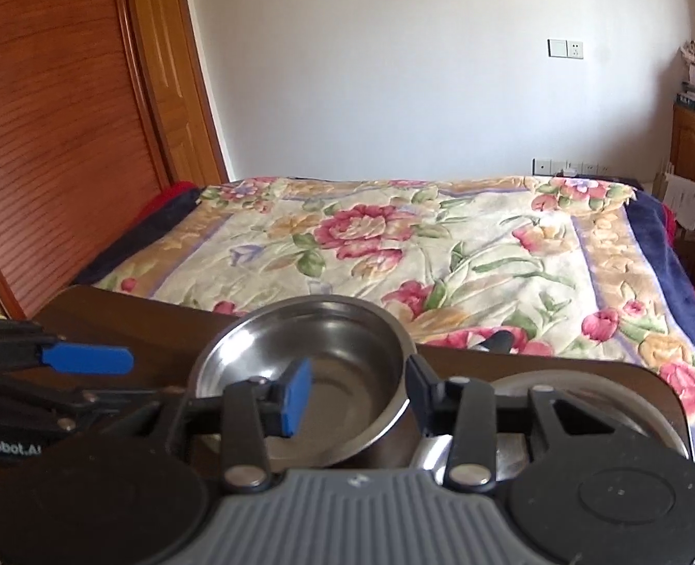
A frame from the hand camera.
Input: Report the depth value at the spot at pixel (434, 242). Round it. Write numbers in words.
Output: eighty-nine centimetres
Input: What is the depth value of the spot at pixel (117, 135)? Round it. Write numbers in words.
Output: ninety-eight centimetres
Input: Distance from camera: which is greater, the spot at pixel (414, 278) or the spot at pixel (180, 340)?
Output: the spot at pixel (414, 278)
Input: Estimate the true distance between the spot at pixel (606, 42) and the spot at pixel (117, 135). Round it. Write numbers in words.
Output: two hundred two centimetres
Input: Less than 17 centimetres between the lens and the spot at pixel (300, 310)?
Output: no
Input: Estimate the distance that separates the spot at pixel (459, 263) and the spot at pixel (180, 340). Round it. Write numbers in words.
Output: sixty-four centimetres
